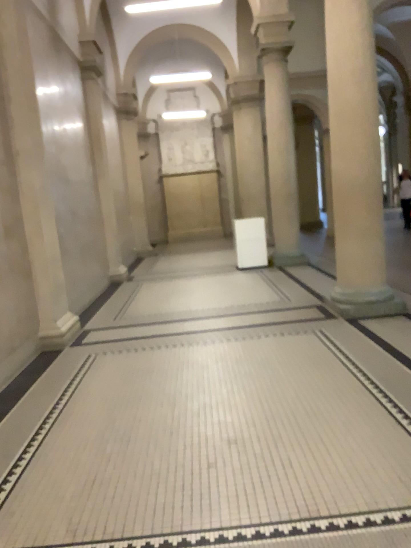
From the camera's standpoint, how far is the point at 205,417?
10.2 feet

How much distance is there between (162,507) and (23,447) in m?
1.18

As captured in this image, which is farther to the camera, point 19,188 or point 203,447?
point 19,188

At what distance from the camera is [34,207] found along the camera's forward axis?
4.98 metres

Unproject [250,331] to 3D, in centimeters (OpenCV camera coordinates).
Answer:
(47, 63, 495)

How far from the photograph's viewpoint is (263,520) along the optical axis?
81.2 inches

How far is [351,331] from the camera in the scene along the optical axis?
4625mm

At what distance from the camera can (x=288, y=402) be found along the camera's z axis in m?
3.20

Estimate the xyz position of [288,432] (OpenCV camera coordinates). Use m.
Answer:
(0.50, 0.97, 2.80)

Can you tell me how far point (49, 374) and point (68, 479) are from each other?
1.82 meters

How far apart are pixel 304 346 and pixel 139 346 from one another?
1.68 m

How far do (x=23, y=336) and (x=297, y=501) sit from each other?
334cm

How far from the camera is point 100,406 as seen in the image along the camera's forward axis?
343 cm

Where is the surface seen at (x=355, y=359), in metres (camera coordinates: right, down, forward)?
(1.24, 0.73, 3.87)

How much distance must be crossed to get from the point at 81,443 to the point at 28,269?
8.06ft

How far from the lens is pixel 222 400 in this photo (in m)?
3.34

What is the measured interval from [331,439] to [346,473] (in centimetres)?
33

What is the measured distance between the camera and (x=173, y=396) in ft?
11.5

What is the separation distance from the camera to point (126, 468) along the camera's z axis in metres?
2.58
